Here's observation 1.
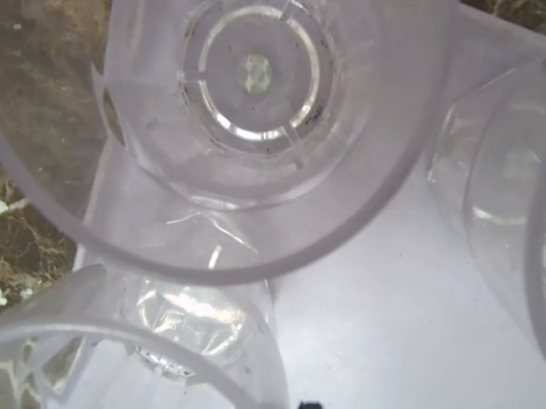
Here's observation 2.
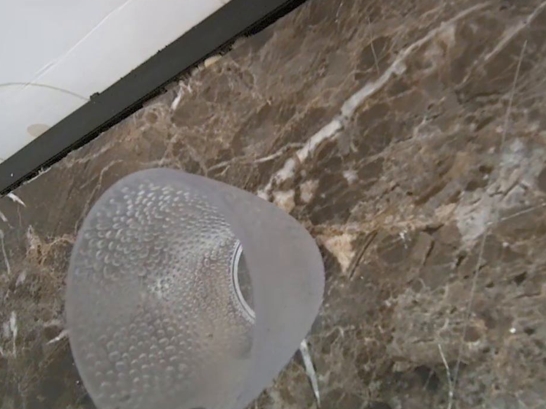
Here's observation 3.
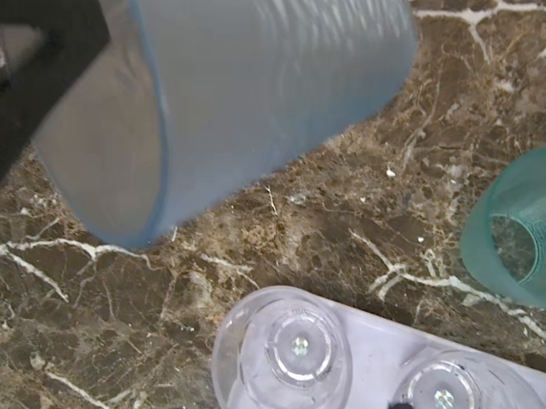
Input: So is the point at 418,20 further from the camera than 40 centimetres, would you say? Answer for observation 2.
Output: no
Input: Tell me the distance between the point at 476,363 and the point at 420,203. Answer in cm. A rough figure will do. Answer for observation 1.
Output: 7 centimetres
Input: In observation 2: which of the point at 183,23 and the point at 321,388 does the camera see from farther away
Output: the point at 183,23
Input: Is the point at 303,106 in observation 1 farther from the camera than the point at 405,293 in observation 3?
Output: no
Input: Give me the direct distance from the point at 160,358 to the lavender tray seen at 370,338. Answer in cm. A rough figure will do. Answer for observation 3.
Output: 18 centimetres
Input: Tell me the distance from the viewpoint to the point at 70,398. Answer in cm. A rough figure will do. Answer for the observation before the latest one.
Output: 25 centimetres
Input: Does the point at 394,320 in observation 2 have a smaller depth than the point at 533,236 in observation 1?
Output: no
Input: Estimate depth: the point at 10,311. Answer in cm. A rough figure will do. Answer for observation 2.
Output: 28 centimetres
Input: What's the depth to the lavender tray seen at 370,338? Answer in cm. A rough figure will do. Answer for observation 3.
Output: 31 centimetres
